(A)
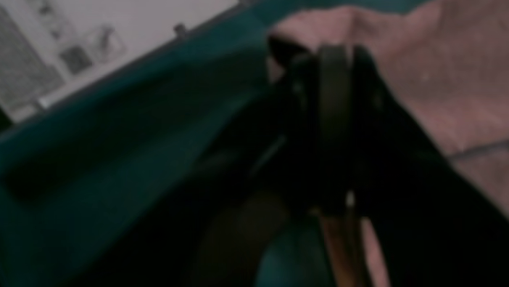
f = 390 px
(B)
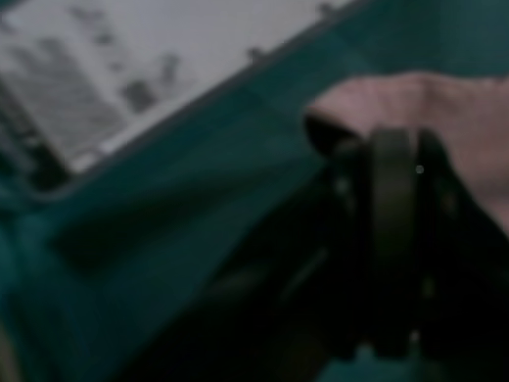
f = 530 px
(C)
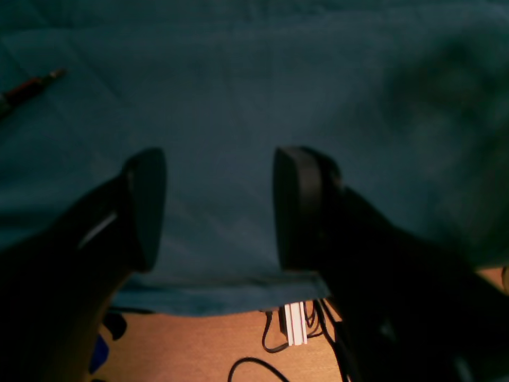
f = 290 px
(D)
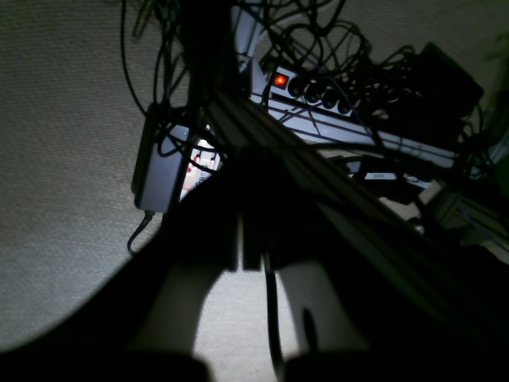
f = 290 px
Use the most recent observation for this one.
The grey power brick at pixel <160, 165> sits 59 cm from the camera.
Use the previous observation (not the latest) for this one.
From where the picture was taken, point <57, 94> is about 18 cm away.
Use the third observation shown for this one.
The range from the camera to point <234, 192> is 18 cm.
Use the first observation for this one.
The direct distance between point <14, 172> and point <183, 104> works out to 6 cm.
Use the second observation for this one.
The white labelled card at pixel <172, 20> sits 15 cm from the camera.
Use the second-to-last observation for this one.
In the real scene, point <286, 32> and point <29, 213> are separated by 21 cm, point to point.
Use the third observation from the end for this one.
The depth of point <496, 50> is 15 cm.
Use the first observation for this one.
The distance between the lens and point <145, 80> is 15 cm.
